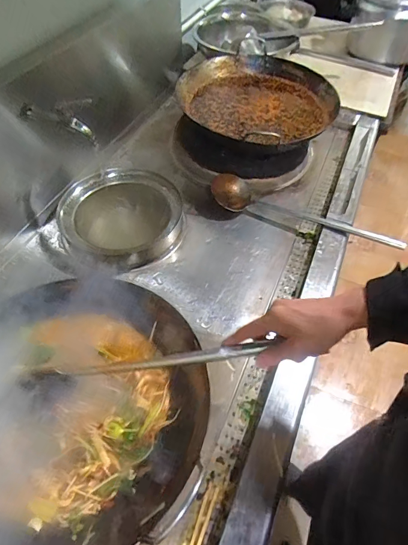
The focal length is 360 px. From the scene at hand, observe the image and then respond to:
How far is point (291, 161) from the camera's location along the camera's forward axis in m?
1.051

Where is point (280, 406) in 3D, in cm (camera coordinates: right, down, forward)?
(14.1, 24.4, 65.5)

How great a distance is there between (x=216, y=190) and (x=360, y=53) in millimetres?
898

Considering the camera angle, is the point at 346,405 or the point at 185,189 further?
the point at 346,405

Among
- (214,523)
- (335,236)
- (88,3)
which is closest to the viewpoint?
(214,523)

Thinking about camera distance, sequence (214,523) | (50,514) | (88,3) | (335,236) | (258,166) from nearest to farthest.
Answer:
(50,514) → (214,523) → (335,236) → (258,166) → (88,3)

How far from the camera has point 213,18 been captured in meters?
1.316

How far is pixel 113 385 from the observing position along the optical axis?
2.027 feet

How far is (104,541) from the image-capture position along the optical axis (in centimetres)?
44.4

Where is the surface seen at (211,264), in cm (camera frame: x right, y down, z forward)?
(1.9, -1.9, 89.0)

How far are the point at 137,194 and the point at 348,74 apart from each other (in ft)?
3.420

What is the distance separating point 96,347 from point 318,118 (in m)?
0.851

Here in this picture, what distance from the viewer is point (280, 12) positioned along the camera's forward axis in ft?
5.148

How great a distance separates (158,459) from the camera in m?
0.526

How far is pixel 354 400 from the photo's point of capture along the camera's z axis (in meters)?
1.408

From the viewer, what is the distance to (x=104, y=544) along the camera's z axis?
0.439m

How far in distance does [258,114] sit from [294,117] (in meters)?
0.102

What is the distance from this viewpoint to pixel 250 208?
39.15 inches

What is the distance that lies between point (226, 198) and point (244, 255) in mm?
197

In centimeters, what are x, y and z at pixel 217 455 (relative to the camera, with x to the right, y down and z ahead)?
(2.5, 32.5, 64.5)

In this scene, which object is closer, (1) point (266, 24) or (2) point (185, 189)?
(2) point (185, 189)

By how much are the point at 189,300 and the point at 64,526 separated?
1.493 feet

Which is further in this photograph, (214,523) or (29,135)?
(29,135)
